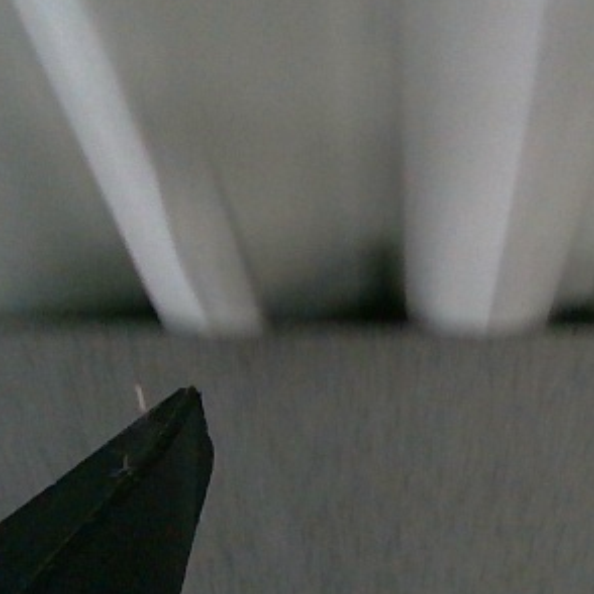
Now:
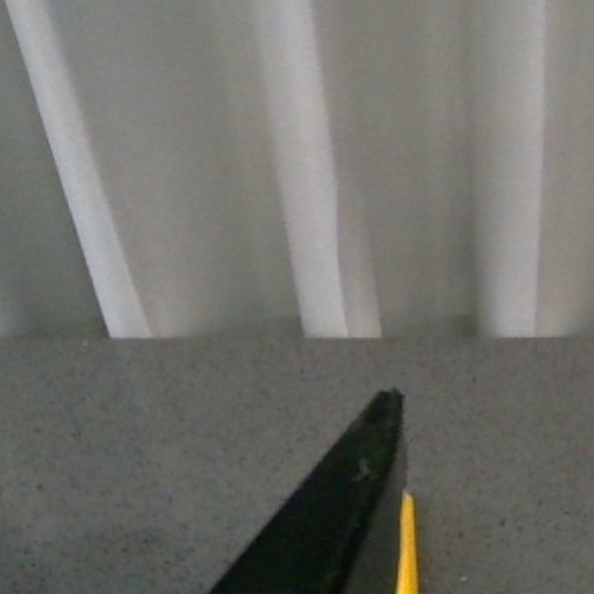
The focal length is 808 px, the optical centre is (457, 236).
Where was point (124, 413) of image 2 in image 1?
out of view
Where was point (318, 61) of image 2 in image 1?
out of view
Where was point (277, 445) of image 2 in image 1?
hidden
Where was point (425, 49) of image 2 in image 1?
out of view
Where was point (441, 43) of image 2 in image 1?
out of view
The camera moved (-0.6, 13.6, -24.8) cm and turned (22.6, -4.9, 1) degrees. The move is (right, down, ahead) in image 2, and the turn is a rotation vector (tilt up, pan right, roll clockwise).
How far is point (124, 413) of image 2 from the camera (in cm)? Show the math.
Match in image 1: out of view, so can't triangulate
Estimated depth ≈ 56.1 cm
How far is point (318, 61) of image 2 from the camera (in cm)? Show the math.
Match in image 1: out of view, so can't triangulate
Estimated depth ≈ 50.4 cm
